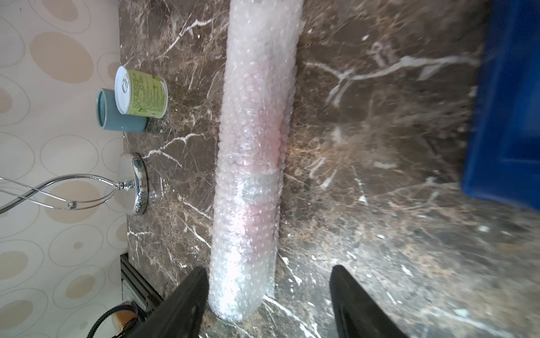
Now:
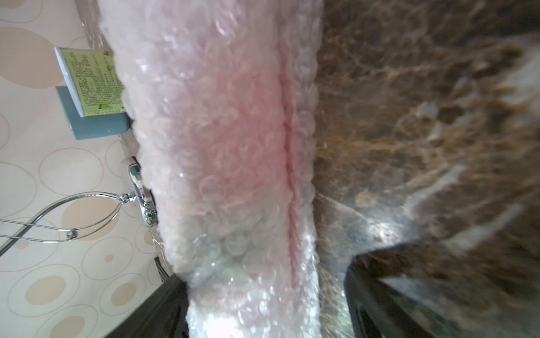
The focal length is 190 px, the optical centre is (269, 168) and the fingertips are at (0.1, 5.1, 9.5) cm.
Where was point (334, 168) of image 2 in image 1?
[288, 159]
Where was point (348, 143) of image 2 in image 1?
[293, 149]
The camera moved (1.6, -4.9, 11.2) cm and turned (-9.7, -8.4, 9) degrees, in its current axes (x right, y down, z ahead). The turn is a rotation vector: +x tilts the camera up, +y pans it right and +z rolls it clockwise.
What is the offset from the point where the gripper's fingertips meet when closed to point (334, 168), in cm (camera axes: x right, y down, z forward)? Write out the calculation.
In image 1: (288, 159)
Lens distortion: small
Corrected for the turn = (288, 159) rotated by (9.7, 8.4, -9) degrees = (313, 120)
Shift in y = 120 - 168 = -48 px
Pixels from centre = 120 - 168 = -48 px
Depth = (focal length × move down - pixels from centre × move ahead) / shift = (190 × (-4.9) - (-48) × 11.2) / (-48) = (-931 - (-537.6)) / (-48) = -393.4 / (-48) = 8.2 cm
Right of the camera = (x - centre x) × depth / focal length = (334 - 269) × 8.2 / 190 = 2.8 cm
Down from the camera = (y - centre y) × depth / focal length = (168 - 168) × 8.2 / 190 = 0.0 cm
Offset = (right, down, depth) - fingertips = (2.8, 0.0, 8.2) - (0.1, 5.1, 9.5) = (2.7, -5.1, -1.3) cm
Would the fingertips close on that exact spot? no
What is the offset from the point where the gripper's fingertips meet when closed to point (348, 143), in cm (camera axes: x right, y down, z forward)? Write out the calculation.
In image 1: (293, 149)
Lens distortion: small
Corrected for the turn = (293, 149) rotated by (9.7, 8.4, -9) degrees = (317, 109)
Shift in y = 109 - 143 = -34 px
Pixels from centre = 109 - 168 = -59 px
Depth = (focal length × move down - pixels from centre × move ahead) / shift = (190 × (-4.9) - (-59) × 11.2) / (-34) = (-931 - (-660.8)) / (-34) = -270.2 / (-34) = 7.9 cm
Right of the camera = (x - centre x) × depth / focal length = (348 - 269) × 7.9 / 190 = 3.3 cm
Down from the camera = (y - centre y) × depth / focal length = (143 - 168) × 7.9 / 190 = -1.0 cm
Offset = (right, down, depth) - fingertips = (3.3, -1.0, 7.9) - (0.1, 5.1, 9.5) = (3.2, -6.1, -1.6) cm
Would the fingertips close on that exact spot? no
